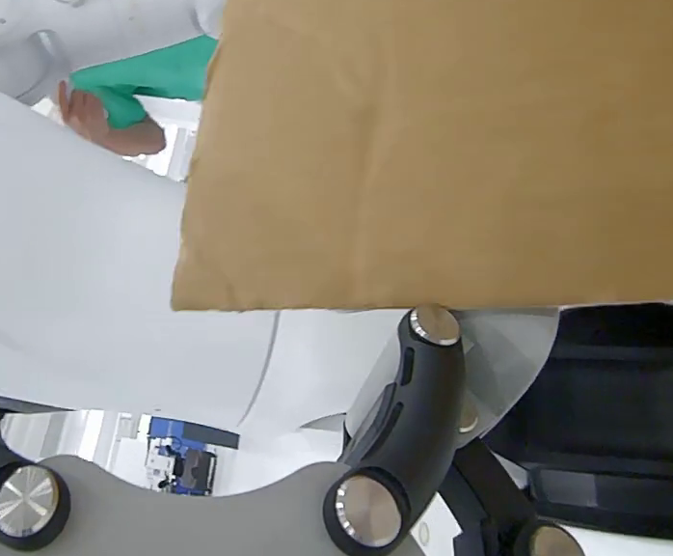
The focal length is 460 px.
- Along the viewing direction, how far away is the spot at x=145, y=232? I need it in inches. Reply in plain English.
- From the lens, the spot at x=145, y=232 is about 13.1 inches away.
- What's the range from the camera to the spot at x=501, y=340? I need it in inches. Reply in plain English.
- The depth at the spot at x=501, y=340 is 3.8 inches.
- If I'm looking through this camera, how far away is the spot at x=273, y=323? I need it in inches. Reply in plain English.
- The depth at the spot at x=273, y=323 is 14.4 inches.
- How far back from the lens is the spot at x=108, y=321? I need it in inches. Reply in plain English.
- The depth of the spot at x=108, y=321 is 12.4 inches.
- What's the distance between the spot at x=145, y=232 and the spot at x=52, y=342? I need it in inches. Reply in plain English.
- distance from the spot at x=145, y=232 to the spot at x=52, y=342 is roughly 4.0 inches
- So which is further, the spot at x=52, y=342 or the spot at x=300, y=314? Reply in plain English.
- Looking at the spot at x=52, y=342 and the spot at x=300, y=314, the one further back is the spot at x=300, y=314.
